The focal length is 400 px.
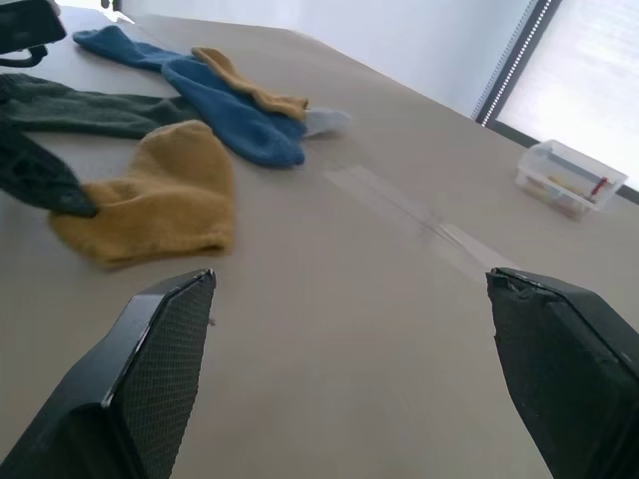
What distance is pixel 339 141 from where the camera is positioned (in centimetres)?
43.3

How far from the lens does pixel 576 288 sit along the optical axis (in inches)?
3.02

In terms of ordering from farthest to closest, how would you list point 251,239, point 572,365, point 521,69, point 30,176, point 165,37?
point 521,69, point 165,37, point 251,239, point 30,176, point 572,365

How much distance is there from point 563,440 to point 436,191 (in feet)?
1.16

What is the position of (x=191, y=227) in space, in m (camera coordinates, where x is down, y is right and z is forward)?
(-0.007, -0.073, 0.237)

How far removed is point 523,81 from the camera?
75.8 cm

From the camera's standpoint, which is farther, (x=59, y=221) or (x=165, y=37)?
(x=165, y=37)

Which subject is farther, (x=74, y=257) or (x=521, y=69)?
(x=521, y=69)

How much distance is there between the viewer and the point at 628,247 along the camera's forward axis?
16.63 inches

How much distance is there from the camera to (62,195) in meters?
0.21

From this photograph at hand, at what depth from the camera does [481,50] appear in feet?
2.55

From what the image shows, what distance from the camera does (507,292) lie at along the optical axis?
9.0 cm

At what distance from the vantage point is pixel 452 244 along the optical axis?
327mm

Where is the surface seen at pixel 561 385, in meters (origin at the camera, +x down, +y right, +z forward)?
(0.026, 0.043, 0.068)

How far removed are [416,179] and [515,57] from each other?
1.692 feet

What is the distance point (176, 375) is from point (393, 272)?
8.48 inches

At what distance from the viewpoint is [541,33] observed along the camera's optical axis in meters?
0.71

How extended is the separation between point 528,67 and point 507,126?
0.368 ft

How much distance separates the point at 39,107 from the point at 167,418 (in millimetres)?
328

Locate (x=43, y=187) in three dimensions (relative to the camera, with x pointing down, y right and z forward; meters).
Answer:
(-0.028, -0.143, 0.206)

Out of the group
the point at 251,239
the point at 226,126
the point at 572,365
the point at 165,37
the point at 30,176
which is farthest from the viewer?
the point at 165,37

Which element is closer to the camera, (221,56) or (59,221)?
(59,221)

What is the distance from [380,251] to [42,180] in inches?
8.43
